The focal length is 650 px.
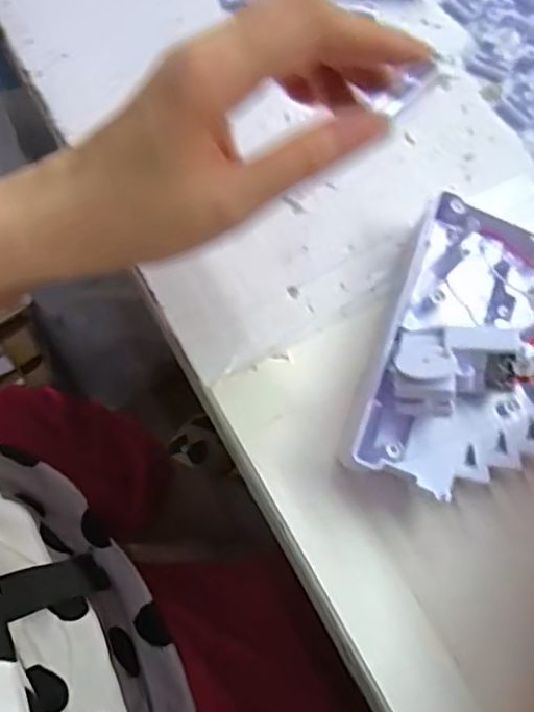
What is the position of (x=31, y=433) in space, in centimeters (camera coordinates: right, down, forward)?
(-19.1, 6.3, 49.2)

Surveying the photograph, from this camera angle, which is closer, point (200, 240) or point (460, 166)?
point (200, 240)

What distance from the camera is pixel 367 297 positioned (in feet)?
1.08

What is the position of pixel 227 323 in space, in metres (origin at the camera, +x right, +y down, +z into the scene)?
(-0.023, -0.015, 0.317)

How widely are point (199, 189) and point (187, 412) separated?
0.82m

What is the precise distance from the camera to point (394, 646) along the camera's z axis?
276 mm

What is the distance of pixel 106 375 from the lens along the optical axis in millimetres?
983

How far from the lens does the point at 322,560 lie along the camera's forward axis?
0.29 meters

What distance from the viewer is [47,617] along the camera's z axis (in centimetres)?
34.7

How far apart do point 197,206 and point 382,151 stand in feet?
0.53

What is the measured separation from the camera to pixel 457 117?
37.7cm

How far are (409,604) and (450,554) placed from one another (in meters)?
0.03

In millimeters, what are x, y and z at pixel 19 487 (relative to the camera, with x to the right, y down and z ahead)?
(-181, 95, 439)

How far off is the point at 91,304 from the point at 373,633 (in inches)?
27.69

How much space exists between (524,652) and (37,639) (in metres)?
0.24

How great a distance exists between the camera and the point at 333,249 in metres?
0.34

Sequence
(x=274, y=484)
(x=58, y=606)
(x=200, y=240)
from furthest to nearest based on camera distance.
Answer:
(x=58, y=606), (x=274, y=484), (x=200, y=240)

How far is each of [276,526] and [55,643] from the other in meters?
0.16

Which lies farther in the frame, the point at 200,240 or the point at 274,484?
the point at 274,484

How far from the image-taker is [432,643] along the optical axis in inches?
10.79

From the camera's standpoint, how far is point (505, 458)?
292 millimetres

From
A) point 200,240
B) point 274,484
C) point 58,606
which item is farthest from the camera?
point 58,606
